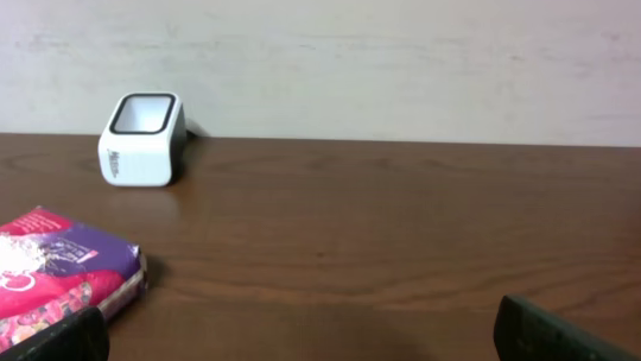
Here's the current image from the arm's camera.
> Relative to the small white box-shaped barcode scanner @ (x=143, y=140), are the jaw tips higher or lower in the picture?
lower
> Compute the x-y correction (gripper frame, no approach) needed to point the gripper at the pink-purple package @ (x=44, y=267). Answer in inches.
left: 6.9; down: 3.3
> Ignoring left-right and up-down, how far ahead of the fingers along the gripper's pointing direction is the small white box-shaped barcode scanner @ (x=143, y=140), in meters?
0.374
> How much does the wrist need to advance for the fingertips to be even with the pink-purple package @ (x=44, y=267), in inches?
5.9
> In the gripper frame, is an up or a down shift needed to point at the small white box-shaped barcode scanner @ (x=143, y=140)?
down
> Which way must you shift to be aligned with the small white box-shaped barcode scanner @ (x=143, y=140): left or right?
left
